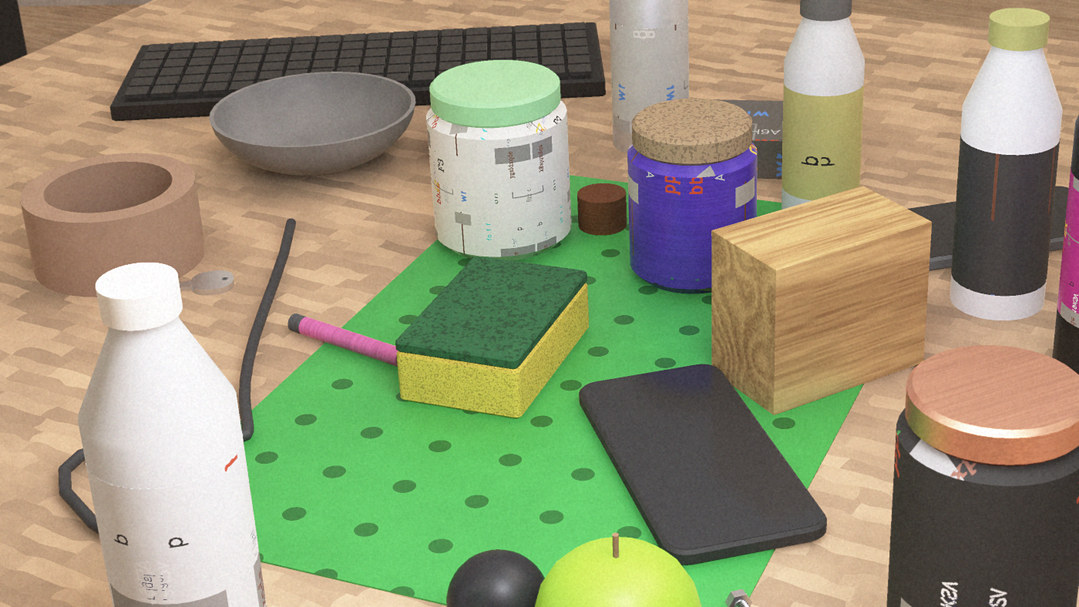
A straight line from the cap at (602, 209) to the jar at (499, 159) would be 8.5 centimetres long.
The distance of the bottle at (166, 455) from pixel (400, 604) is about 15.5 centimetres.
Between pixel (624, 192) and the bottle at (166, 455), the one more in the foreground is the bottle at (166, 455).
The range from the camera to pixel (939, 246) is 104.1 centimetres.
